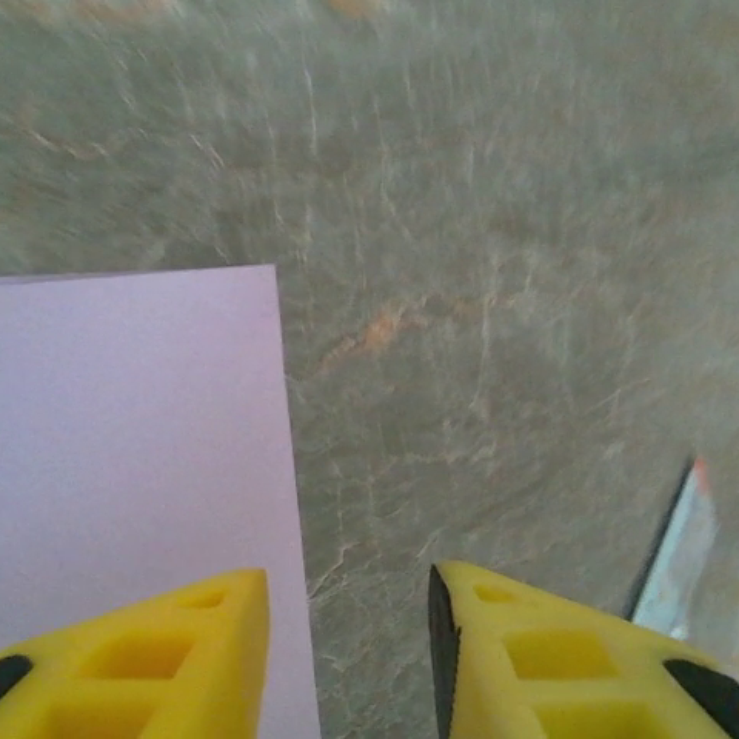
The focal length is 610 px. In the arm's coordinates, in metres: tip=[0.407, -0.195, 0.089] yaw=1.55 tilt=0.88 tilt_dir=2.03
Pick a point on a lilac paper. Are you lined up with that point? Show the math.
Lilac paper: pixel (74, 442)
Where the gripper would land if lowered vertically: (128, 502)
Gap right in the image ≈ -0.012 m
Gap up in the image ≈ 0.016 m
Image right, in the arm's axes = (cos(yaw), sin(yaw)) = (cos(1.55), sin(1.55)) = (0.021, 1.000)
Image up, in the arm's axes = (-sin(yaw), cos(yaw)) = (-1.000, 0.021)
Move = gap right × image right + gap up × image up = -0.012 × (0.021, 1.000) + 0.016 × (-1.000, 0.021) = (-0.016, -0.012) m
Target = tip + move = (0.407, -0.195) + (-0.016, -0.012) = (0.391, -0.207) m
Distance to move = √((-0.016)² + (-0.012)²) = 0.02000 m
Lined up (within 0.02 m)? 0.02000 ≥ 0.02, so no
